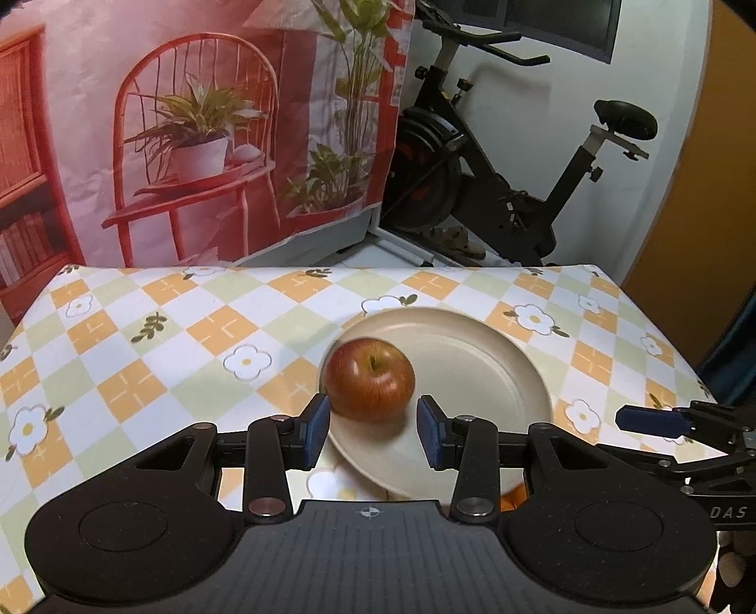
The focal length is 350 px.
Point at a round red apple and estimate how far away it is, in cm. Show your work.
Position in the image: (370, 379)
Opposite edges: (321, 375), (415, 386)
Span in the image = √((415 − 321)² + (386 − 375)²) = 95 px
Physical span ≈ 6.7 cm
Depth = focal length × physical span / span in the image = 350 × 6.7 / 95 = 24.7 cm
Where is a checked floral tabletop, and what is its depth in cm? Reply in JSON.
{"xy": [142, 340], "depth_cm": 30.2}
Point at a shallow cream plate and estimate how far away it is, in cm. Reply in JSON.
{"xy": [482, 364], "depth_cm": 32.5}
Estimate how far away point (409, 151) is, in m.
1.203
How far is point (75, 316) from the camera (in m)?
0.308
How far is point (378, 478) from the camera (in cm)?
21.8
